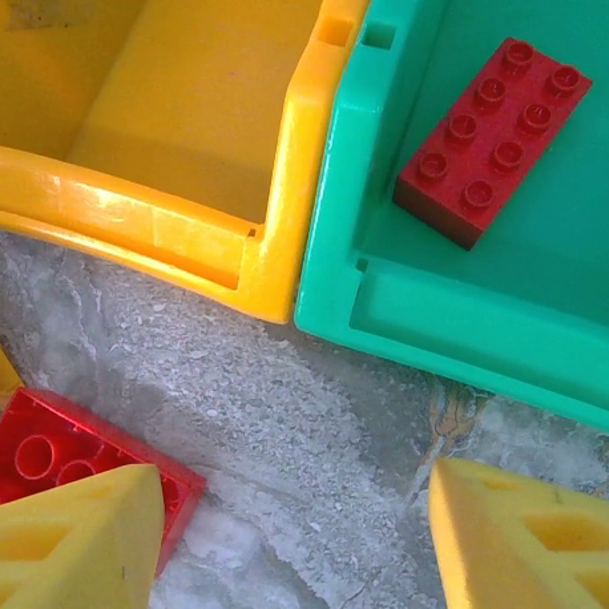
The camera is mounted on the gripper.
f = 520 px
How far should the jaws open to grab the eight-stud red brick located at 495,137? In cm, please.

3 cm

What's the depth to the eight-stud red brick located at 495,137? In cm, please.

16 cm

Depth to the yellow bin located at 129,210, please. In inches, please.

6 in

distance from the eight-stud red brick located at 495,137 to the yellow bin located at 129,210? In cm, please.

11 cm

